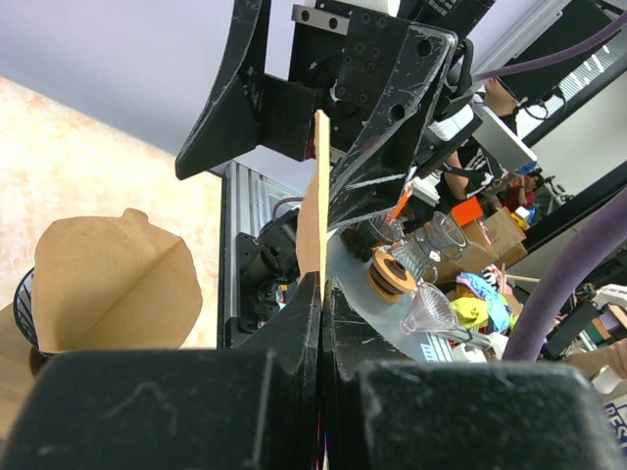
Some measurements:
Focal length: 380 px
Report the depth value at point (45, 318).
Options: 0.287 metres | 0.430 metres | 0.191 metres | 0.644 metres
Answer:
0.191 metres
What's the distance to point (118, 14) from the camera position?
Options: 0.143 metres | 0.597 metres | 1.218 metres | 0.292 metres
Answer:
0.597 metres
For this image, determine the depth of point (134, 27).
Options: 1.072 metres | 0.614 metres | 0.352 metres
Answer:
0.614 metres
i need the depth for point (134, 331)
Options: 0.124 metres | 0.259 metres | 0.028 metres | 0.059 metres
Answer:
0.259 metres
